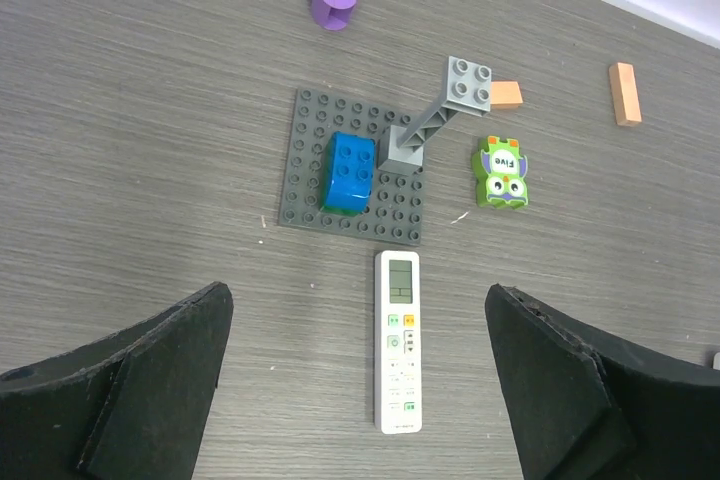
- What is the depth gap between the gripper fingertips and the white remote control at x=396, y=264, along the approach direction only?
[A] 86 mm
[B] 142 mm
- B
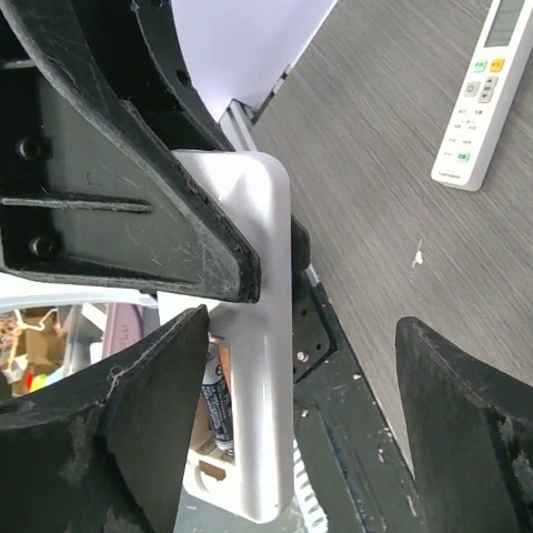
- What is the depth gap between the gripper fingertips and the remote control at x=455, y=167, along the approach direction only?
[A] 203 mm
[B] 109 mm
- A
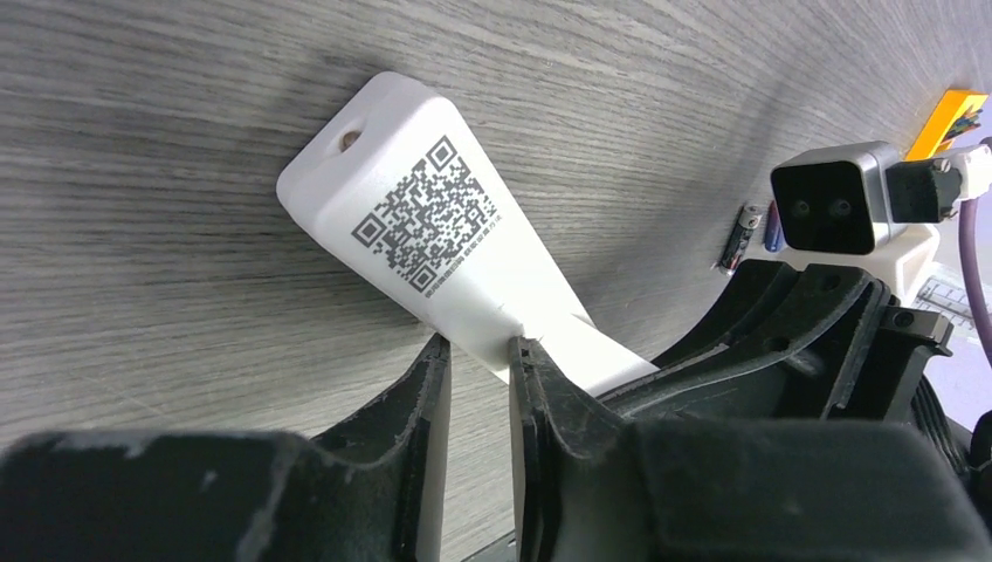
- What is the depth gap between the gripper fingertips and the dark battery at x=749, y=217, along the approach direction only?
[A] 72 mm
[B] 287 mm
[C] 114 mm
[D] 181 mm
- C
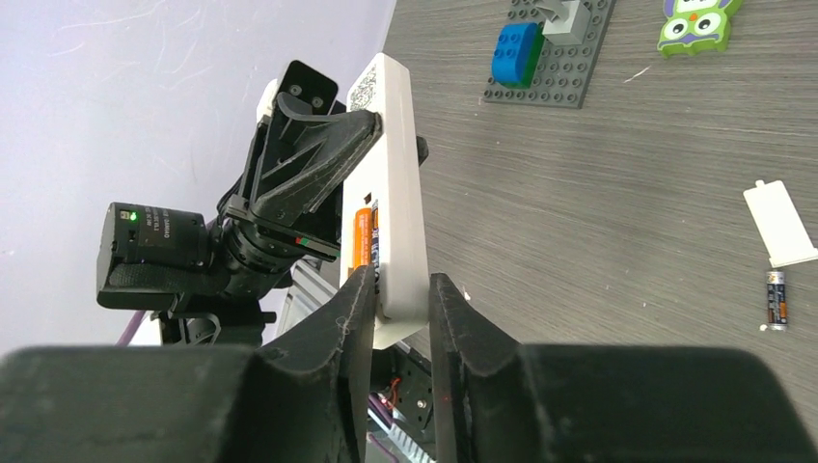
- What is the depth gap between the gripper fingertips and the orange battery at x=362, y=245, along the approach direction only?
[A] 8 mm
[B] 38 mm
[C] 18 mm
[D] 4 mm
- C
